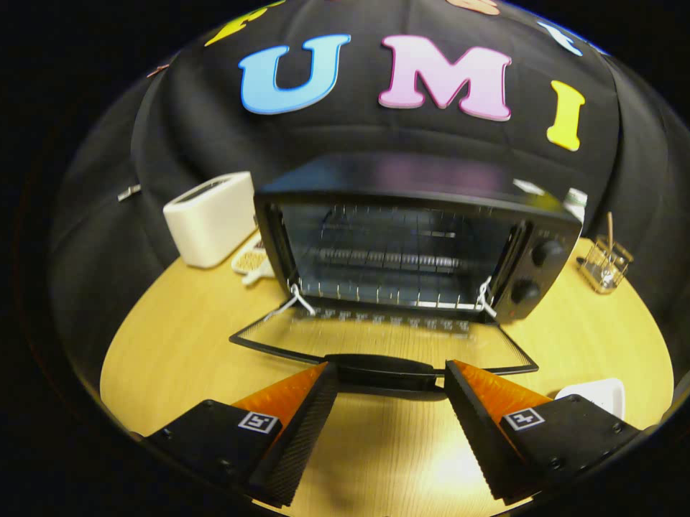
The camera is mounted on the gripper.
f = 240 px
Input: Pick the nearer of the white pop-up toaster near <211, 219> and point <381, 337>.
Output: Point <381, 337>.
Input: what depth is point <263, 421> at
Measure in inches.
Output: 2.6 in.
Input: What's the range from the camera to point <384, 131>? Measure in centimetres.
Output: 52.1 cm.
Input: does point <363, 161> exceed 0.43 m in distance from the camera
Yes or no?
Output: No.
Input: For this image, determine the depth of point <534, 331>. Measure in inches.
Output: 9.2 in.
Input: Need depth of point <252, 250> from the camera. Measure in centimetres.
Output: 46.5 cm.
